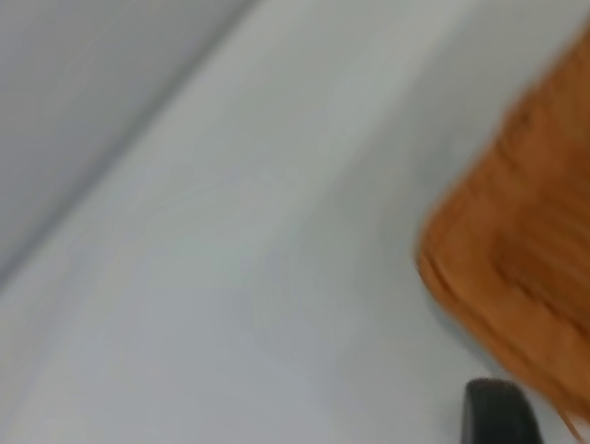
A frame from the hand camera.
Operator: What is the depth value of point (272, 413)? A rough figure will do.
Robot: 54 cm.
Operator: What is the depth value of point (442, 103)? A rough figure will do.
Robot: 56 cm.
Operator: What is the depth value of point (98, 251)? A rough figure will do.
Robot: 61 cm.
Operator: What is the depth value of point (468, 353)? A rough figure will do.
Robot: 52 cm.
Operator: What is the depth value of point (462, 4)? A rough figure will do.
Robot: 58 cm.
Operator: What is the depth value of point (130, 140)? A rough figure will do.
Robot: 62 cm.
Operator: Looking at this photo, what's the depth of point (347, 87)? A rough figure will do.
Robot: 59 cm.
